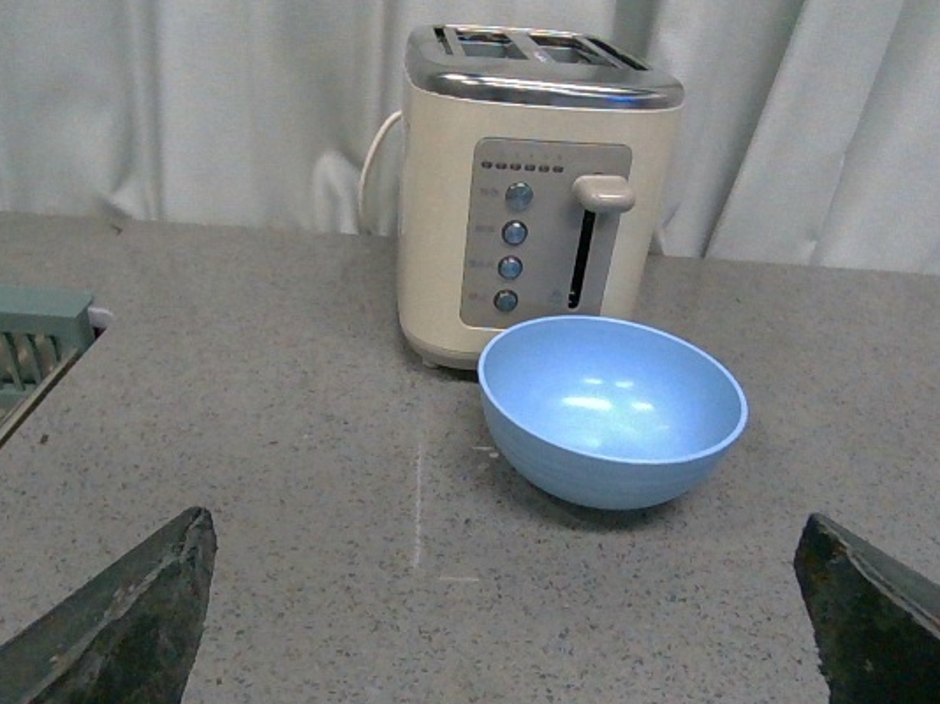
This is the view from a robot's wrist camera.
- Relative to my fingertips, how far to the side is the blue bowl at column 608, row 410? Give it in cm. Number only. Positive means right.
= +9.4
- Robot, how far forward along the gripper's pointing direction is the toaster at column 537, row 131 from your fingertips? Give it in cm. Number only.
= 31.3
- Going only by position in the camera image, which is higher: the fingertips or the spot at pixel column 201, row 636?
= the fingertips
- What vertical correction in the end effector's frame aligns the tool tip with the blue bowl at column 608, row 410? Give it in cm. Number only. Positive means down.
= +14.7
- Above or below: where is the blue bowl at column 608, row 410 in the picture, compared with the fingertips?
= above
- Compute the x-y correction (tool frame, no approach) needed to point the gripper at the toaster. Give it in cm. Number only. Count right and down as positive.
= [+4.5, -0.7]
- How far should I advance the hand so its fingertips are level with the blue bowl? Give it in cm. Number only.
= 28.4
